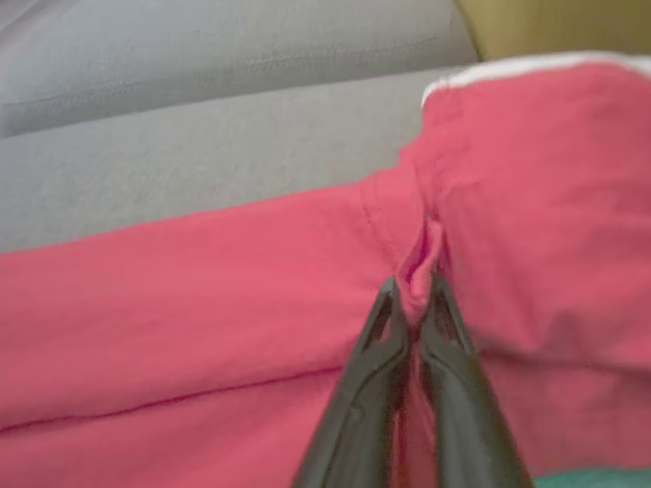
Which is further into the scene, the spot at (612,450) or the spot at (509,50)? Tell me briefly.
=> The spot at (509,50), I'd say.
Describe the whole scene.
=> A dark two-fingered gripper pinches a fold of pinkish-red cloth that looks like a garment with a white edge. Behind it is a grey, cushioned surface that resembles a couch, with a patch of yellow in the top right corner. A bit of green shows at the bottom right.
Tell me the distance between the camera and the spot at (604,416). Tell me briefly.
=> 0.103 m, roughly.
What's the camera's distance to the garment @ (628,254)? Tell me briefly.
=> Roughly 0.111 m from the viewpoint.
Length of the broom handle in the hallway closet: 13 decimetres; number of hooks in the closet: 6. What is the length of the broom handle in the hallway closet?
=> The broom handle in the hallway closet is 13 decimetres long.
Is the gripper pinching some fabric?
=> Yes, it is.
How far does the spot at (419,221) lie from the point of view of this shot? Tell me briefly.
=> Roughly 0.142 m.
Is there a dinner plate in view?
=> No, there is no dinner plate in view.
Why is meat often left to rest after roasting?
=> Resting lets the juices settle back into the meat so that fewer run out when it is cut.
